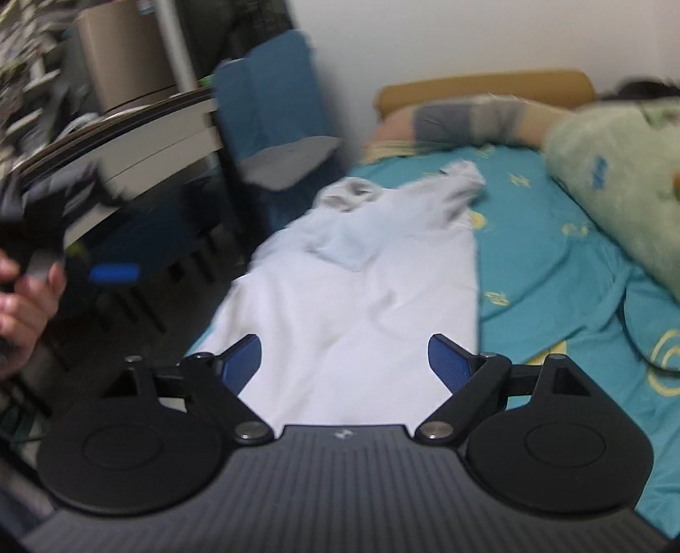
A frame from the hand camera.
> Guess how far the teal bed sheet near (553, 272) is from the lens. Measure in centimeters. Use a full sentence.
The teal bed sheet near (553, 272) lies at roughly 32.7 cm from the camera.
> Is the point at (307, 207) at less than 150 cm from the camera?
Yes
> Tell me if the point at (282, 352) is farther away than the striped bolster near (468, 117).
No
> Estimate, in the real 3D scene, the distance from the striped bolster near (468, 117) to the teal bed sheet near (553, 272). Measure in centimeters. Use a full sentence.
The Euclidean distance from the striped bolster near (468, 117) to the teal bed sheet near (553, 272) measures 56.8 cm.
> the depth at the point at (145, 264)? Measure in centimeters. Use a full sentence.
The point at (145, 264) lies at roughly 102.1 cm from the camera.
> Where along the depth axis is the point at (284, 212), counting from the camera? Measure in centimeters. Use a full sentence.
Judging by eye, the point at (284, 212) is 105.2 cm from the camera.
